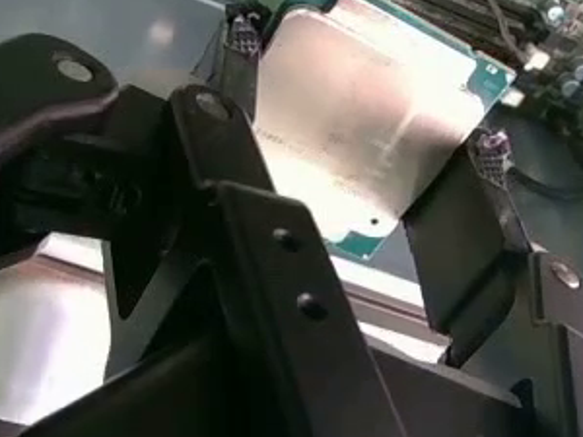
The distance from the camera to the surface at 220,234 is 89 mm.
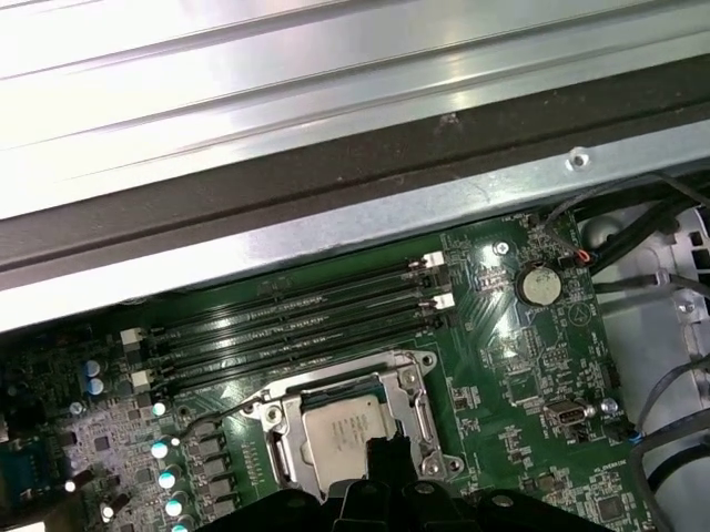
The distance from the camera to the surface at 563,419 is 215 mm.
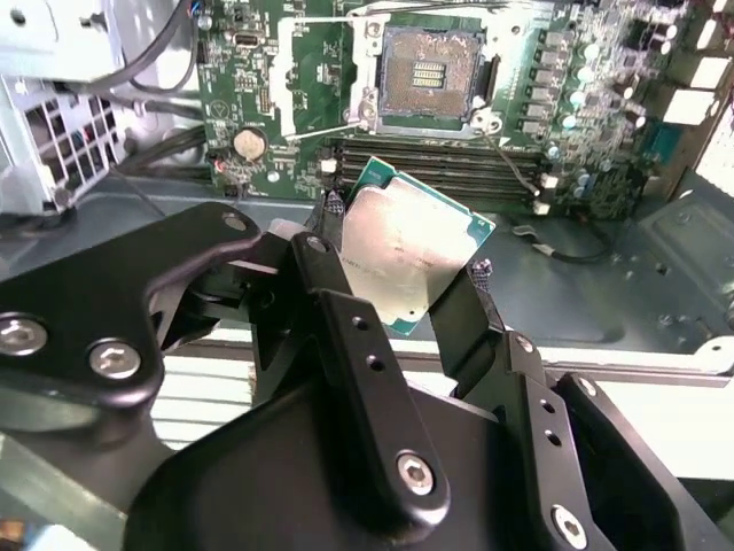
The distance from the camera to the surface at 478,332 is 133 mm.
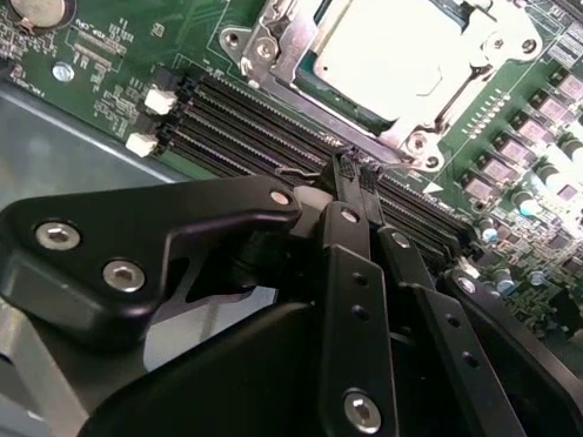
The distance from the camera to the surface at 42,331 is 71 mm.
